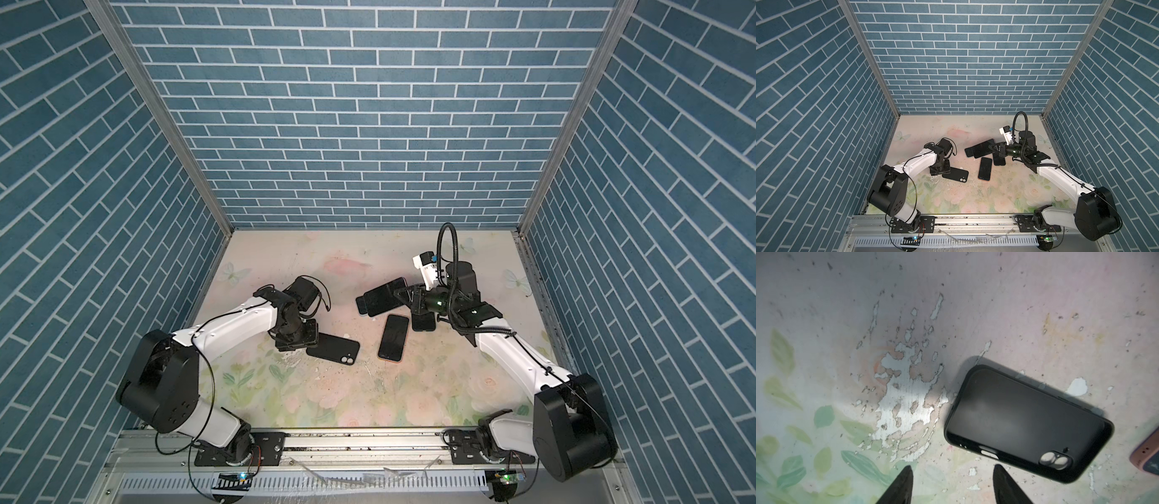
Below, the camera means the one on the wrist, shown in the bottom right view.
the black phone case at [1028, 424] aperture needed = 8.0 centimetres
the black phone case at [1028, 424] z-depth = 13.7 centimetres
